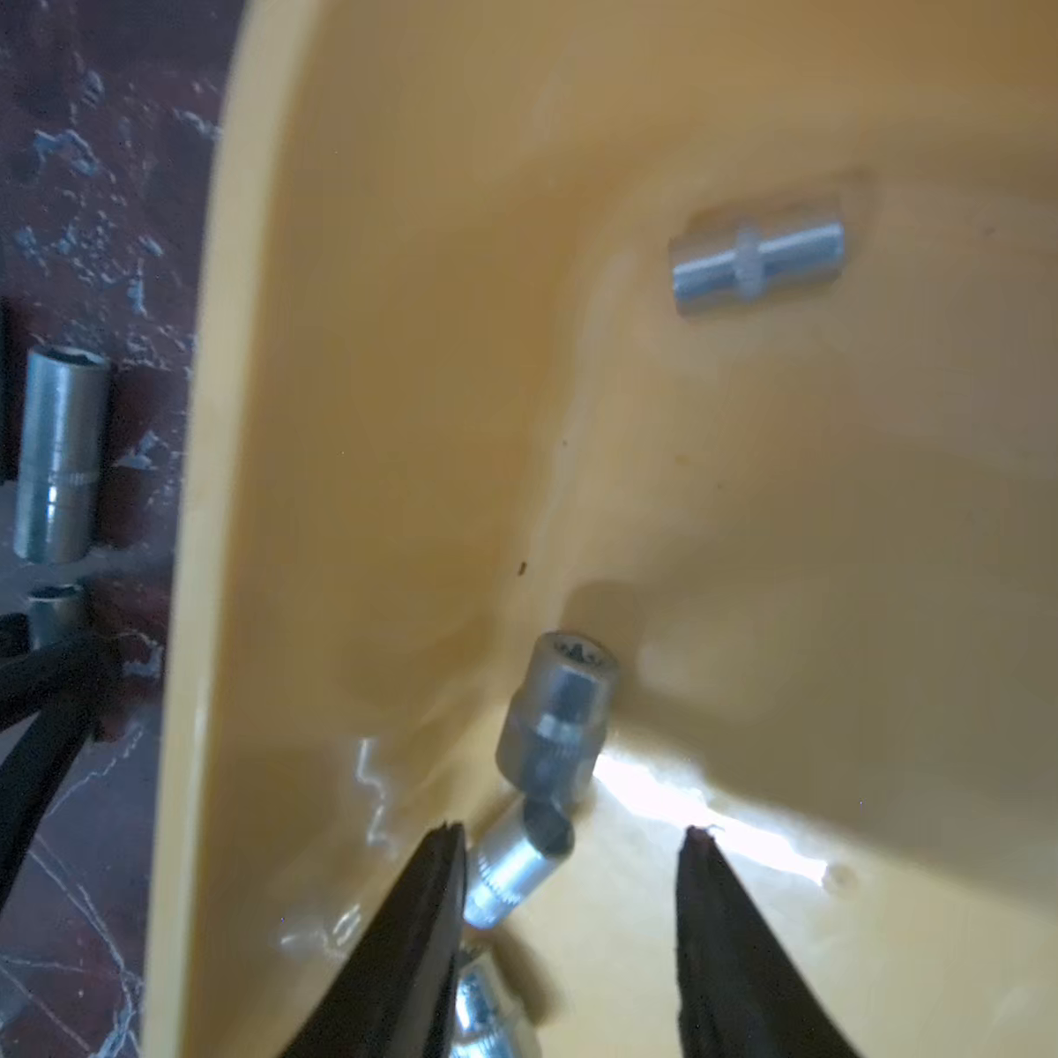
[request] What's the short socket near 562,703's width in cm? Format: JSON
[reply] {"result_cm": 1.8}
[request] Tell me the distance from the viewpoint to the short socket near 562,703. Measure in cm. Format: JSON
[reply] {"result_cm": 10.2}
